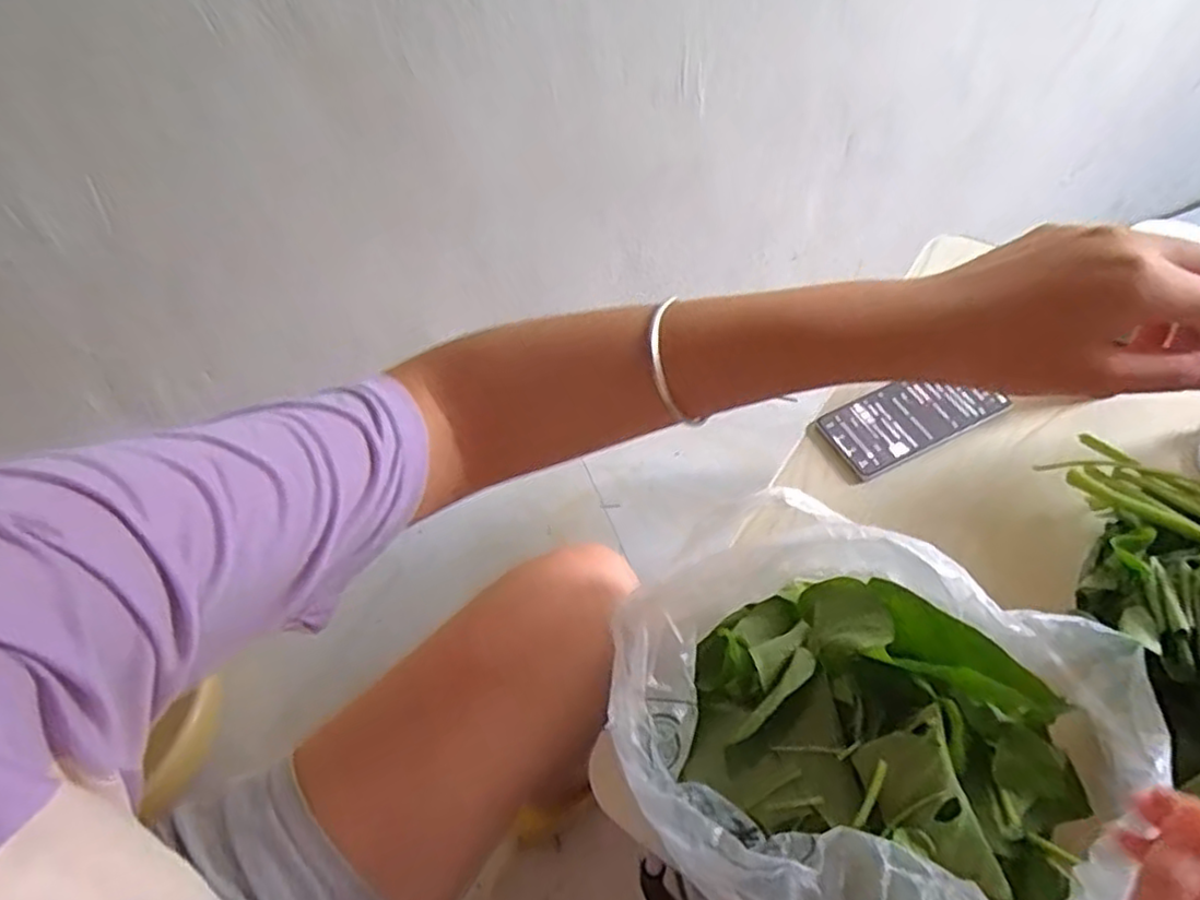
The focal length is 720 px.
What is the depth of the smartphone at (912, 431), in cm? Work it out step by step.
Opposite edges: (853, 476), (1009, 398)
Physical span across the view: about 15.3 cm
Apparent span = sqrt((1009 - 853)^2 + (476 - 398)^2) = 174 px
Depth = focal length * physical span / apparent span = 720 * 15.3 / 174 = 63.3 cm
